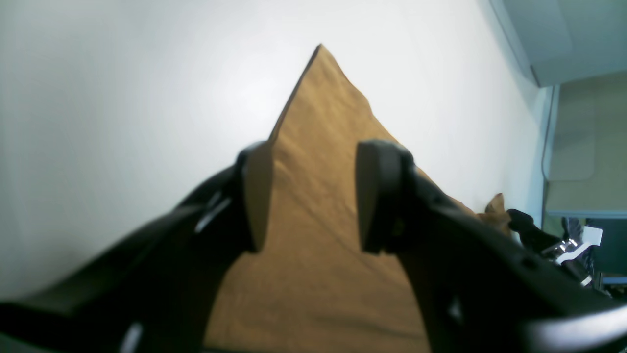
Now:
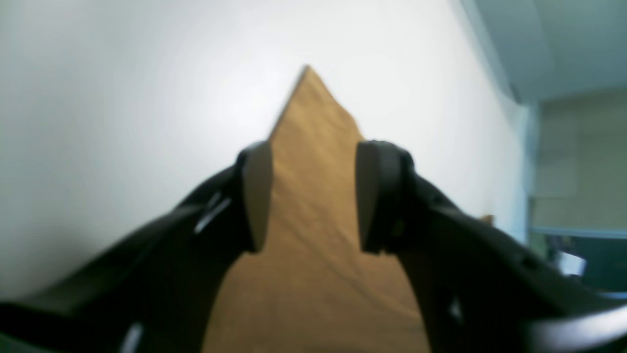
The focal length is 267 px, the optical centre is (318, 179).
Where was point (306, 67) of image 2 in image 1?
[320, 47]
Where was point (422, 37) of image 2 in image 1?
[436, 13]
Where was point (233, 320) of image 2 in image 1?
[249, 286]
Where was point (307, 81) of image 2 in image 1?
[320, 60]
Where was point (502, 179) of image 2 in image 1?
[516, 162]
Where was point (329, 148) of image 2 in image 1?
[340, 127]
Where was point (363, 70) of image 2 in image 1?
[374, 48]
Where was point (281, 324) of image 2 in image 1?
[293, 292]
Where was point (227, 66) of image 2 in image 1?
[240, 45]
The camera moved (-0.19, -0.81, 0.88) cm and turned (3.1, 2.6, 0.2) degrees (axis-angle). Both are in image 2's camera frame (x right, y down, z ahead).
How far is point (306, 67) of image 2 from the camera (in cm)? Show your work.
Same point in image 1: (320, 47)
Lens distortion: small
Without the rotation = (320, 47) rotated by (-3.1, -2.6, -0.2) degrees = (308, 64)
Parallax in y = 64 - 67 = -3 px, too small to triangulate
Depth ≈ 26.9 cm
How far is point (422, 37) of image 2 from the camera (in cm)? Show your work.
Same point in image 1: (436, 13)
Lens distortion: small
Without the rotation = (436, 13) rotated by (-3.1, -2.6, -0.2) degrees = (418, 35)
Parallax in x = 418 - 422 = -4 px, too small to triangulate
Depth ≈ 41.5 cm
